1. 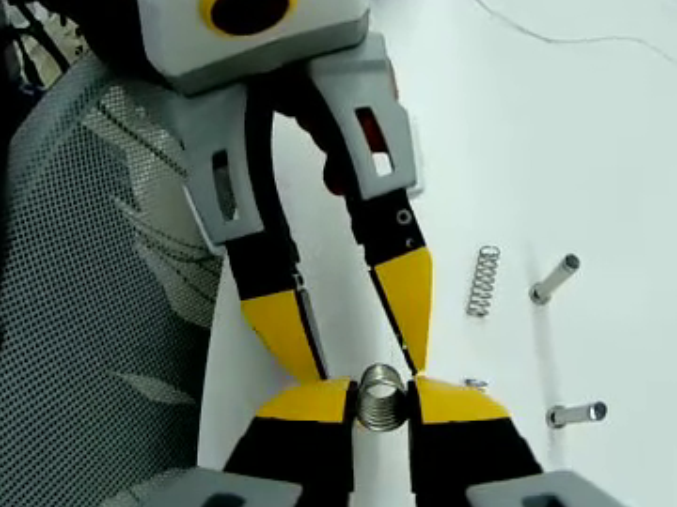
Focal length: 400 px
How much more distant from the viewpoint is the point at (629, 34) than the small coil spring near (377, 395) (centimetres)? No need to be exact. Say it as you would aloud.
twenty-eight centimetres
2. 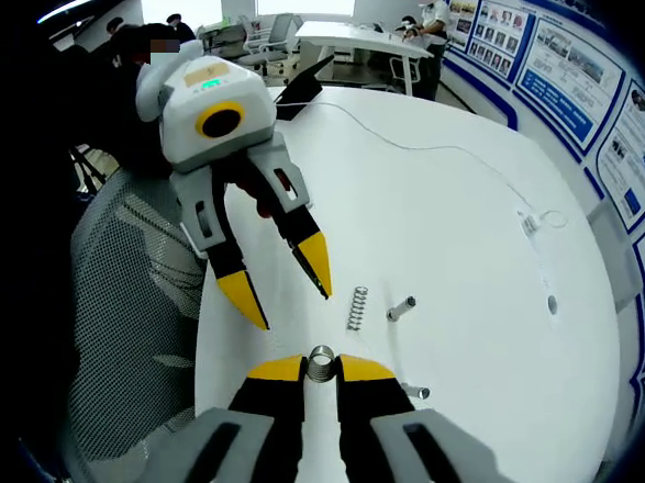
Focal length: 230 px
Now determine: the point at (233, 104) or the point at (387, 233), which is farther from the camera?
the point at (387, 233)
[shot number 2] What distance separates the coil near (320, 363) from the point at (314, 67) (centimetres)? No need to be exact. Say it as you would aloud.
fifty-six centimetres
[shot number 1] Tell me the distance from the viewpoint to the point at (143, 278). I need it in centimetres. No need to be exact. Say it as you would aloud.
twenty-nine centimetres
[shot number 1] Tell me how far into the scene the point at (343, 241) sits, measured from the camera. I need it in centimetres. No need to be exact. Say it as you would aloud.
thirty centimetres
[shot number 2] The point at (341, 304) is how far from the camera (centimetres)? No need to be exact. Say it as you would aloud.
twenty-six centimetres
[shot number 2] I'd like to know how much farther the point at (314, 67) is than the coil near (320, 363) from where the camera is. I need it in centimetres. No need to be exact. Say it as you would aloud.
thirty-one centimetres
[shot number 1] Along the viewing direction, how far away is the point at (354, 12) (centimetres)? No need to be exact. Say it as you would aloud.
eleven centimetres
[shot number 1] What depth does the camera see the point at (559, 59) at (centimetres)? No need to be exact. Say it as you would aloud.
thirty-seven centimetres
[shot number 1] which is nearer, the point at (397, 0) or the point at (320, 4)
the point at (320, 4)
